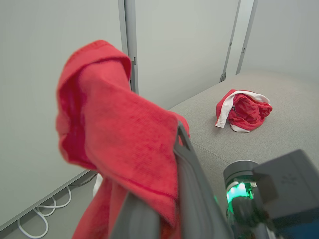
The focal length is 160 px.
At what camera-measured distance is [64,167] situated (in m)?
0.64

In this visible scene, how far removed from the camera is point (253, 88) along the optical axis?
0.76 m

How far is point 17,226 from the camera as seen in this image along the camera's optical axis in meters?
0.61

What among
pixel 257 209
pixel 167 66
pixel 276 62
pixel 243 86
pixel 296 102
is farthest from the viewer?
pixel 276 62

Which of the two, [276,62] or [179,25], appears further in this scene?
[276,62]

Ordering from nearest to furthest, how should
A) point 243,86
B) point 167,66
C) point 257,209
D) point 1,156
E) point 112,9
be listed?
point 257,209
point 1,156
point 112,9
point 243,86
point 167,66

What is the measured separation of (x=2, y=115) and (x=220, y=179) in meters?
0.60

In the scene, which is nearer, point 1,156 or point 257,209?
point 257,209

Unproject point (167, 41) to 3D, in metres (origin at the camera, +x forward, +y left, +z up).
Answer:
(0.805, -0.041, 0.396)

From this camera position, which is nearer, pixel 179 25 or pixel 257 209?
pixel 257 209

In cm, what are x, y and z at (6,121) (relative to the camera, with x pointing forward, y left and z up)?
(45.6, 41.4, -0.6)

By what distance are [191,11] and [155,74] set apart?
406 millimetres

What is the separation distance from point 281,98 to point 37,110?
92.0 cm

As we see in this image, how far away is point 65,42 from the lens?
48.8 cm

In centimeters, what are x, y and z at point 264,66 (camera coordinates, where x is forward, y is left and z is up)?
(121.1, -83.6, 42.7)

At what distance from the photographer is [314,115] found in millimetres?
563

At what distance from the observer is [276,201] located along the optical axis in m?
0.06

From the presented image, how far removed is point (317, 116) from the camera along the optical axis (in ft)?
1.83

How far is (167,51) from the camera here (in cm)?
83.5

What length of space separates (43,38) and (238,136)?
611 millimetres

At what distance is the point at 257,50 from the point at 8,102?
149.2 centimetres

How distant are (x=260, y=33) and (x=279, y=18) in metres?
0.15

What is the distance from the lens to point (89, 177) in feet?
2.59
